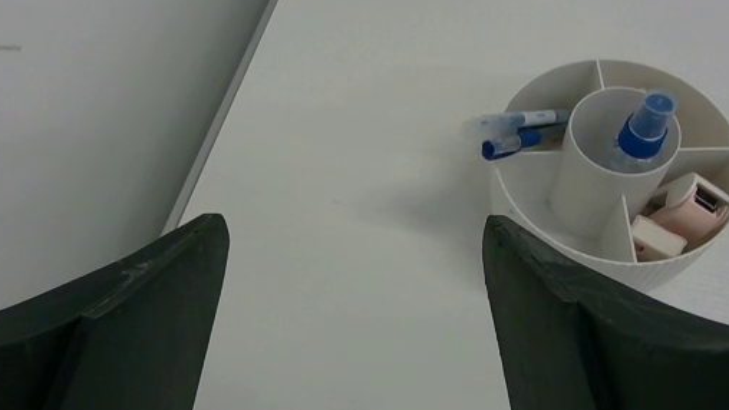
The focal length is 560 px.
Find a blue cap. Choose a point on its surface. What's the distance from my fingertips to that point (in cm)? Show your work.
Where the fingertips would meet: pixel (352, 225), depth: about 14.9 cm
Blue cap: pixel (643, 135), depth: about 30.0 cm
Forward = object depth - fingertip depth = 30.0 - 14.9 = 15.1 cm
Right of the fingertips: about 15.1 cm
Down from the fingertips: about -3.2 cm
Total distance = sqrt(forward^2 + right^2 + down^2) = sqrt(15.1^2 + 15.1^2 + (-3.2)^2) = 21.6 cm
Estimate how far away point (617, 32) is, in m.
0.51
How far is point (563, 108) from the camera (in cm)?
39.5
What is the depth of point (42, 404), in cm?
6.9
